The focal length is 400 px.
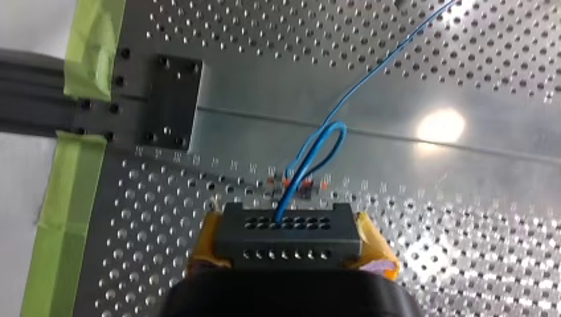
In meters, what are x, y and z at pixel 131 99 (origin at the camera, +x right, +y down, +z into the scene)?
(-0.159, -0.074, 0.423)

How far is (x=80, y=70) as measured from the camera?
1.376 ft

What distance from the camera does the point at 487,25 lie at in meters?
0.446

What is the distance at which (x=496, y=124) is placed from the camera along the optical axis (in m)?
0.434

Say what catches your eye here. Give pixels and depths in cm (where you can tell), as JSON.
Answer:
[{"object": "connector", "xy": [289, 231]}, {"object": "clip", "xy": [304, 190], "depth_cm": 41.8}]

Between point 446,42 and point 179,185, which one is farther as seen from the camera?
point 446,42

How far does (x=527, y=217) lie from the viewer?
0.424 m

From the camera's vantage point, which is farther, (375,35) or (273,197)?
(375,35)

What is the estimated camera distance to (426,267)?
41.4 cm

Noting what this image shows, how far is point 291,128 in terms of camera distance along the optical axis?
426mm

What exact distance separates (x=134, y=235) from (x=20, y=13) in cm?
27.1

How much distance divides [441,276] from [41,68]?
1.560ft

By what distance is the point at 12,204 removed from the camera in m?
0.408

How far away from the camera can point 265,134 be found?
0.424 metres

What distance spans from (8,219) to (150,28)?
0.808 ft

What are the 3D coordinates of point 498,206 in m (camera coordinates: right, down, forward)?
(0.229, 0.039, 0.424)

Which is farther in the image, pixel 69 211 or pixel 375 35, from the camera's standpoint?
pixel 375 35

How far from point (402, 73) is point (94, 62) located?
1.081 feet
